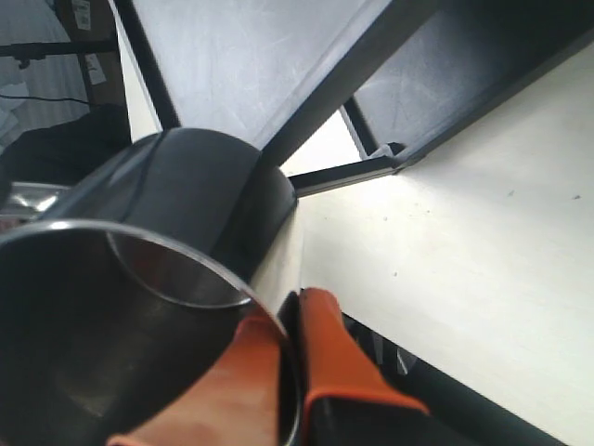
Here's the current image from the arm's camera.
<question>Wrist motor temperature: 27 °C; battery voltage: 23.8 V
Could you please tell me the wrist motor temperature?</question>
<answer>The wrist motor temperature is 27 °C.</answer>
<question>Can you estimate how far the spot at (29,37) is from the point seen at (139,278) (inches)? Just the number.</question>
<answer>104.3</answer>
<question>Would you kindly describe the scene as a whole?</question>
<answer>The tilted view shows a black frame with grey panels on a pale surface, with dark, rounded objects on the left. Orange-red gripper fingers reach in from the bottom, close to a large curved rim. Some fabric and a thin cable can be seen in the top left corner.</answer>
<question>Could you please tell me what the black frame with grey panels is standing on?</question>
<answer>The black frame is standing on a pale, off-white surface.</answer>
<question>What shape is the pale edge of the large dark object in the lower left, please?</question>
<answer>Curved, like part of an oval</answer>
<question>How far is the rack post seen at (363,59) from where the picture was taken (inches)? Just the number.</question>
<answer>6.0</answer>
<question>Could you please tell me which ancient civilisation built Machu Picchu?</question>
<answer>The Inca</answer>
<question>The point seen at (139,278) is how far from the camera (inches)? Just the number.</question>
<answer>6.4</answer>
